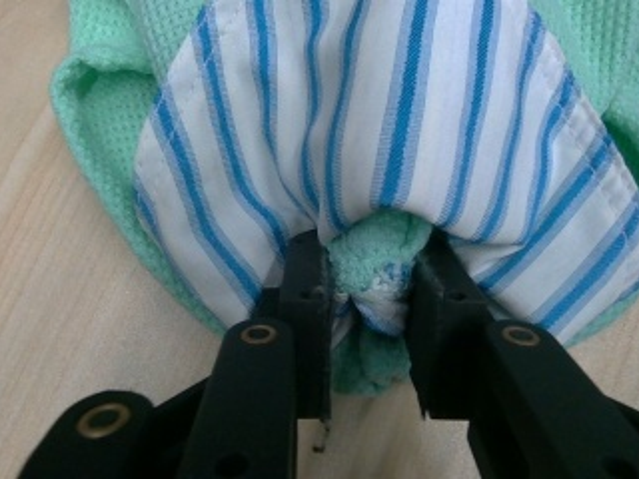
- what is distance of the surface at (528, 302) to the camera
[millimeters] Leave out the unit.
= 87
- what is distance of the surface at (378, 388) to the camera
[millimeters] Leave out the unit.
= 100
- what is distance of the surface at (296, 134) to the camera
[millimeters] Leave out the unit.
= 86
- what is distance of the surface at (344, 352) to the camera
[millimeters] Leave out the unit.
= 93
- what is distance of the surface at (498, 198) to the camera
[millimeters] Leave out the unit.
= 79
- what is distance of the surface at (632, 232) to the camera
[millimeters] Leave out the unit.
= 82
